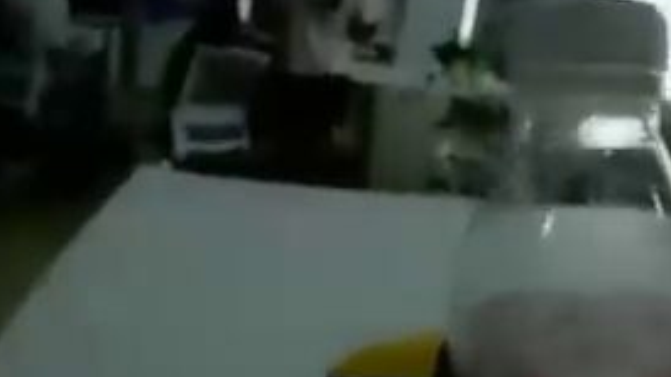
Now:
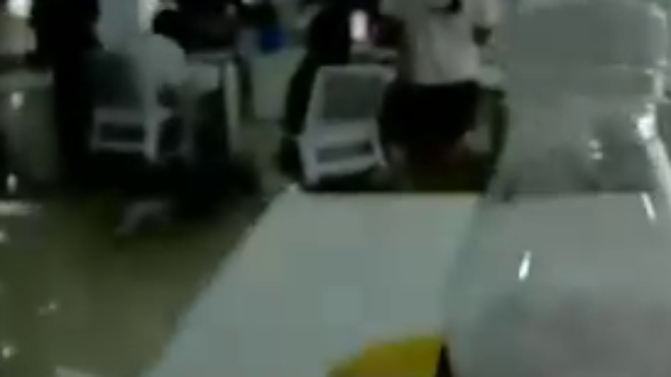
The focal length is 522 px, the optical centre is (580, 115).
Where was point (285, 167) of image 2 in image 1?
[156, 141]
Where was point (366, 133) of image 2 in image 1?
[236, 116]
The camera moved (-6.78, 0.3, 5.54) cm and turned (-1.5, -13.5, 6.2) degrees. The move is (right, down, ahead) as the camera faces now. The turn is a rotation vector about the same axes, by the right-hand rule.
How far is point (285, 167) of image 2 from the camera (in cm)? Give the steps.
Match in image 1: (156, 141)
Lens distortion: too large to triangulate
Depth ≈ 223.7 cm
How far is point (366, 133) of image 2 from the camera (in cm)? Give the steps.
Match in image 1: (236, 116)
Lens distortion: too large to triangulate
Depth ≈ 238.3 cm
